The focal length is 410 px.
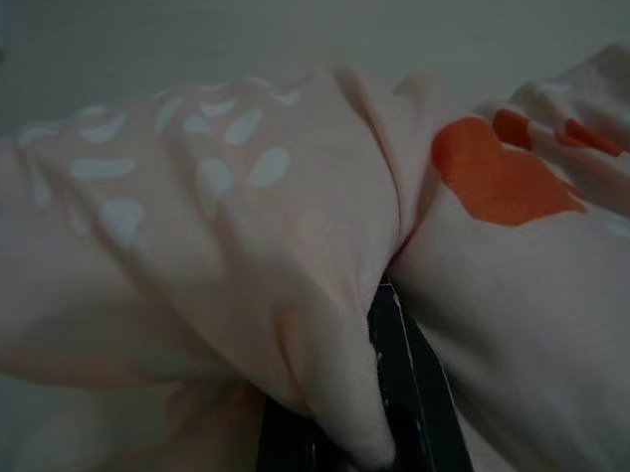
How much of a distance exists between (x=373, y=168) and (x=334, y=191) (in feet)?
0.049

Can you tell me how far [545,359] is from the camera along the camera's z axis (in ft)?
0.239

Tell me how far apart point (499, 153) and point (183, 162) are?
0.263 feet

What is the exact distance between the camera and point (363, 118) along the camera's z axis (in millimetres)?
112

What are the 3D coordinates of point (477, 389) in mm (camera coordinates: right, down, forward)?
(31, 29, 77)

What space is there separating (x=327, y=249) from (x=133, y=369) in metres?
0.053

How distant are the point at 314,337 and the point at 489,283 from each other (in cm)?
3.9

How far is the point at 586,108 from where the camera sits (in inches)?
5.72

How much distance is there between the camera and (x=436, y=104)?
119mm

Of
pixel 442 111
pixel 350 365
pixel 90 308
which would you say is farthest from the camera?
pixel 442 111

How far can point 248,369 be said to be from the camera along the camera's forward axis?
0.230 feet

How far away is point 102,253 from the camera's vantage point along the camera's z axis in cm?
8.6

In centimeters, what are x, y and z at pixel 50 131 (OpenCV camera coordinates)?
(-7.9, -3.1, 12.0)

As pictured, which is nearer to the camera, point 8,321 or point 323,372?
point 323,372

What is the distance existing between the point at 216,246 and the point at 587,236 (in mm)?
81

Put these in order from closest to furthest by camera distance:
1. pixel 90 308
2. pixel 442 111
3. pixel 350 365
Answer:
pixel 350 365, pixel 90 308, pixel 442 111

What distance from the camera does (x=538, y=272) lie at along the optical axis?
0.081 m

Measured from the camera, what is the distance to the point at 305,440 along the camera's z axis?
0.062m

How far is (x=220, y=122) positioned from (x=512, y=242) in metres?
0.078

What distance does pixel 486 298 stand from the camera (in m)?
0.079

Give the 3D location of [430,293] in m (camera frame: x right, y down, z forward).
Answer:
(0.024, 0.012, 0.084)

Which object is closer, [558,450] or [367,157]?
[558,450]

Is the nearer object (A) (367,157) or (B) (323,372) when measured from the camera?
(B) (323,372)
